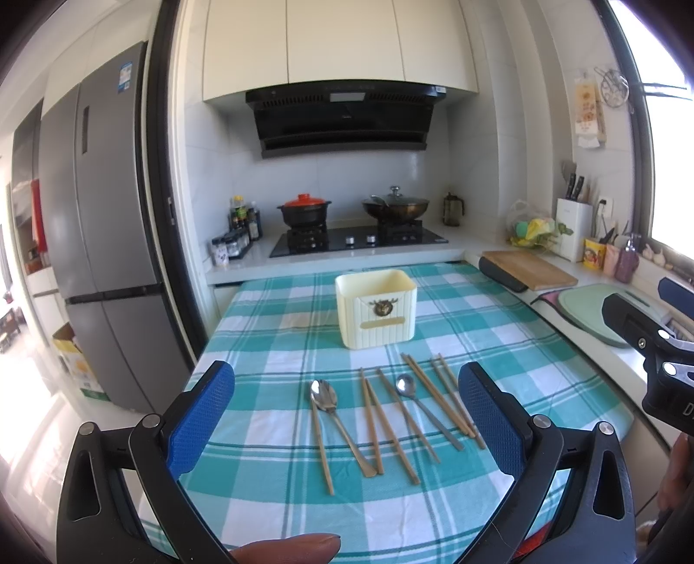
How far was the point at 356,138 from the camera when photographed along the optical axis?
123.4cm

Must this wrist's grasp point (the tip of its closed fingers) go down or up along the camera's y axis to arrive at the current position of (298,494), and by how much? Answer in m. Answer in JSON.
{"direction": "down", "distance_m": 0.235}

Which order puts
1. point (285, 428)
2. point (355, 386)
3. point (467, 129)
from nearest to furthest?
point (285, 428), point (355, 386), point (467, 129)

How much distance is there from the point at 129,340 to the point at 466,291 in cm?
142.8

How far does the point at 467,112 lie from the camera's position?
105.5 centimetres

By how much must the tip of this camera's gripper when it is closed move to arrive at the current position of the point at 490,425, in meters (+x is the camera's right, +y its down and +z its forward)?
(0.053, 0.015, -0.053)

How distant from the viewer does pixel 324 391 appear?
1.410 ft

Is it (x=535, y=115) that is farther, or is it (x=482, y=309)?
(x=535, y=115)

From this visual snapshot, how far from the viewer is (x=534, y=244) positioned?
93.8cm

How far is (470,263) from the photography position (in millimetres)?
969

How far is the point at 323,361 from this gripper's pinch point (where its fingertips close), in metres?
0.426

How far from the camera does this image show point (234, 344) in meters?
0.598

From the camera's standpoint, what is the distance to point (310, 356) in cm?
55.2

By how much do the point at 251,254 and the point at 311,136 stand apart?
2.142 ft

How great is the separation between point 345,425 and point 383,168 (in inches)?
53.19

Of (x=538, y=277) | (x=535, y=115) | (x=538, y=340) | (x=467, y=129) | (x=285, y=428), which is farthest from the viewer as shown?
(x=467, y=129)

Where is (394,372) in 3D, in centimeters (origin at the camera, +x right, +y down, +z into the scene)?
(9.7, 16.3, 49.1)

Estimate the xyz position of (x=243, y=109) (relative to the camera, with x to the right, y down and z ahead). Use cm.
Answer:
(-52.9, -92.8, 110.3)

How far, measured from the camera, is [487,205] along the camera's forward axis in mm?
1108

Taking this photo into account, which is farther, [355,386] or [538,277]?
[538,277]

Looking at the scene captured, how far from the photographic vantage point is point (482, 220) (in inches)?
45.89

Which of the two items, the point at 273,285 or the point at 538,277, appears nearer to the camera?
the point at 538,277

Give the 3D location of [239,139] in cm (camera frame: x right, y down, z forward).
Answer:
(-58.2, -81.4, 123.9)

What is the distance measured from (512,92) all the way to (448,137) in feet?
1.795

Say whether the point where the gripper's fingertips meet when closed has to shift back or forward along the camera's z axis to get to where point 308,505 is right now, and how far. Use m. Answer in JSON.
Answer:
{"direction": "forward", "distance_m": 0.123}

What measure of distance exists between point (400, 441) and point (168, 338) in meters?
1.034

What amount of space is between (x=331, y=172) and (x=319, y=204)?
0.365m
